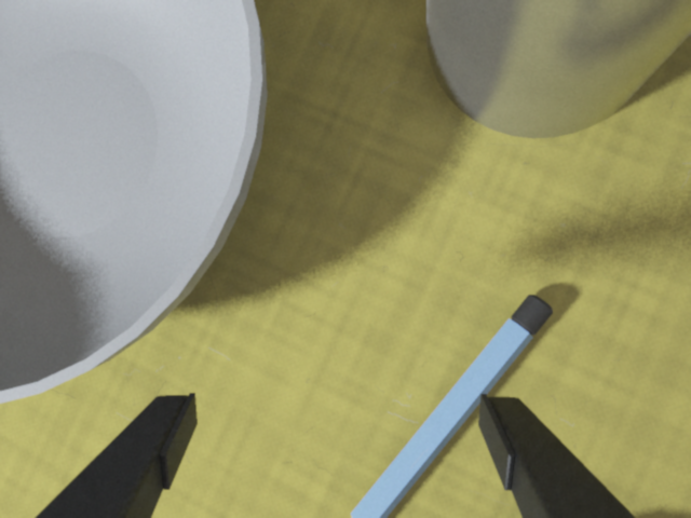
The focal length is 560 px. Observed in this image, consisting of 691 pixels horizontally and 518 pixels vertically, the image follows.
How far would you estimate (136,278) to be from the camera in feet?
0.596

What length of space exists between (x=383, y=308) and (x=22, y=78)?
0.510 ft

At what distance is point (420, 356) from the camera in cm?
17.8

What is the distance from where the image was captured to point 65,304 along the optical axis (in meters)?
0.185

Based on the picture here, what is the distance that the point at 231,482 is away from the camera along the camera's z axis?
0.183 metres

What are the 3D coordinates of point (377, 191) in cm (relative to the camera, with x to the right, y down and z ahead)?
(1.1, -2.2, 18.5)

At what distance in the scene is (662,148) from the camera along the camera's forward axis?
0.173 m

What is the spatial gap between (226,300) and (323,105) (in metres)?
0.074

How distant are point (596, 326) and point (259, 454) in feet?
0.373

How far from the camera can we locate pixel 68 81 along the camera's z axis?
202 mm

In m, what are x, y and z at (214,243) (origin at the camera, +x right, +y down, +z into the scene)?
(-0.033, -0.004, 0.140)

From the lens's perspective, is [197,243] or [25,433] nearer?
[197,243]

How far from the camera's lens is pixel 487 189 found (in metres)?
0.180

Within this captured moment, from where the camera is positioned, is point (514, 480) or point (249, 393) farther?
point (249, 393)

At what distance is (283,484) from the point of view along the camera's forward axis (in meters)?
0.181

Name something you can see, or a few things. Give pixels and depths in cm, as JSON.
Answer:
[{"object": "pencil", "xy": [455, 409], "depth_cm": 16.7}, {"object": "bowl", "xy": [116, 169], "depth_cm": 19.6}]

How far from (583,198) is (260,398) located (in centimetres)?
12.1

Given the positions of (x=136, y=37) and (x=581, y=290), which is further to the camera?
(x=136, y=37)
